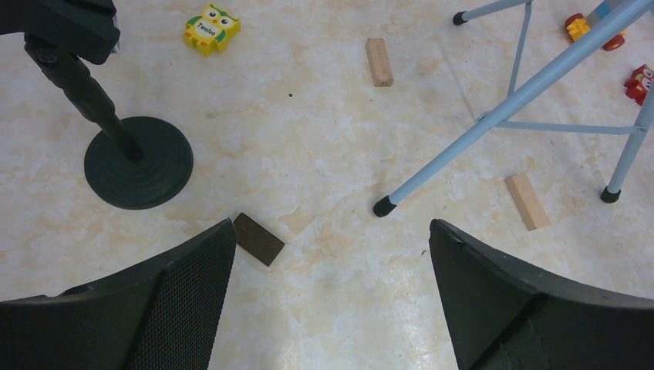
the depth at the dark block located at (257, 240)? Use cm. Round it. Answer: The dark block located at (257, 240) appears at a camera distance of 36 centimetres.
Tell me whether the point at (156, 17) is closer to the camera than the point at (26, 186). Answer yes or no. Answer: No.
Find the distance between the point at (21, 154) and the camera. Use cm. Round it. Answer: The distance between the lens and the point at (21, 154) is 36 centimetres.
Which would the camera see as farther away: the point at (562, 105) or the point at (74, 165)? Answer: Between the point at (74, 165) and the point at (562, 105), the one that lies farther from the camera is the point at (562, 105).
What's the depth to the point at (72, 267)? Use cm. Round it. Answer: The image puts the point at (72, 267) at a depth of 33 centimetres.
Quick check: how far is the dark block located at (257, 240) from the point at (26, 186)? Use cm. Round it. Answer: The vector from the dark block located at (257, 240) to the point at (26, 186) has a length of 25 centimetres.
